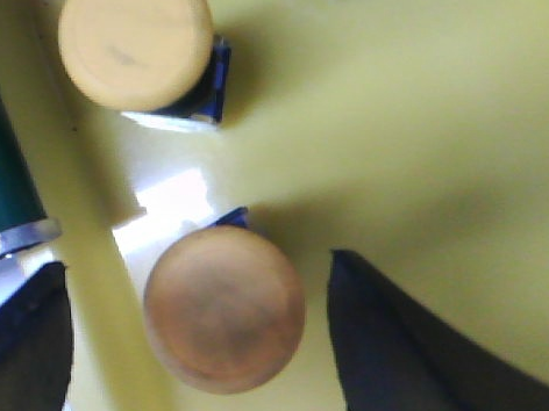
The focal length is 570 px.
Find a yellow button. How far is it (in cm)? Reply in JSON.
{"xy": [134, 24], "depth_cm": 14.0}
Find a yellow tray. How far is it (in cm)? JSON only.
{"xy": [396, 131], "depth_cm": 20.6}
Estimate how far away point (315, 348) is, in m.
0.203
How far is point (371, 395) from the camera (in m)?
0.095
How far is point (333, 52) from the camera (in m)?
0.211
